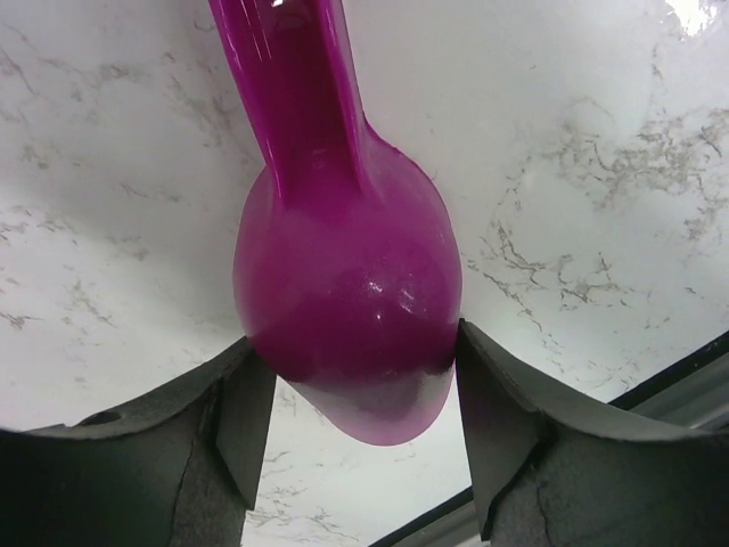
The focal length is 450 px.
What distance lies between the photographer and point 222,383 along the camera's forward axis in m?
0.09

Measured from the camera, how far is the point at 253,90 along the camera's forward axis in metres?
0.09

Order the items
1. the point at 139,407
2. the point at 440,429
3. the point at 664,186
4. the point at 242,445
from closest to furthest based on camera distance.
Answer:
the point at 139,407 < the point at 242,445 < the point at 664,186 < the point at 440,429

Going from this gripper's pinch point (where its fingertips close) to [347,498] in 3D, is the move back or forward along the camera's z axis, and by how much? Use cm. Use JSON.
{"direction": "forward", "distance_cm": 6.8}

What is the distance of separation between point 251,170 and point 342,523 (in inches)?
7.64

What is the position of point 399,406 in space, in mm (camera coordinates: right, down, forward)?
(8, 37, 125)

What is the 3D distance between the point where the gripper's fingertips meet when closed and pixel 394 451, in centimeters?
7.5

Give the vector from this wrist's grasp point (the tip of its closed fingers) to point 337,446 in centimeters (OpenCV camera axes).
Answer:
(-1.3, 5.5, 4.3)

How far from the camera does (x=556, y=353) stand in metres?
0.16

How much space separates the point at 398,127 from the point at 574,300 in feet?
0.27

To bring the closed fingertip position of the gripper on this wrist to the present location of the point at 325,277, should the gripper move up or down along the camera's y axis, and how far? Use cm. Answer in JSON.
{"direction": "up", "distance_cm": 1.8}

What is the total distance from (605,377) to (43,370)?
0.21 meters

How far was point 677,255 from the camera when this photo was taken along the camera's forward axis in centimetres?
13.7

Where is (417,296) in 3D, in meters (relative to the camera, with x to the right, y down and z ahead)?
(0.011, 0.005, 0.103)

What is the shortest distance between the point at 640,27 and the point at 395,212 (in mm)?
70

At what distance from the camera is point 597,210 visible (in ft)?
0.42

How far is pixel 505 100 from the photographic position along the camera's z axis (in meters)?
0.11

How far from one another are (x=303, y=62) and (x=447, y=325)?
0.07m

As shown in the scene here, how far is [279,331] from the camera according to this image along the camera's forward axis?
0.10m

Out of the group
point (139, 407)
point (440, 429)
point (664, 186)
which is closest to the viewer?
point (139, 407)

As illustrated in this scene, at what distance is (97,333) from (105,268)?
0.03 metres

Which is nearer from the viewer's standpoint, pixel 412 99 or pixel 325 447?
pixel 412 99

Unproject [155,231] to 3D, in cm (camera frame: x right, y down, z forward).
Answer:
(-6.3, -1.3, 12.9)

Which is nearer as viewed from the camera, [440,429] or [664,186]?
[664,186]

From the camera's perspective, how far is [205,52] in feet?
0.34

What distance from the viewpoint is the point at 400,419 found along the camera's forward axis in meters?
0.13
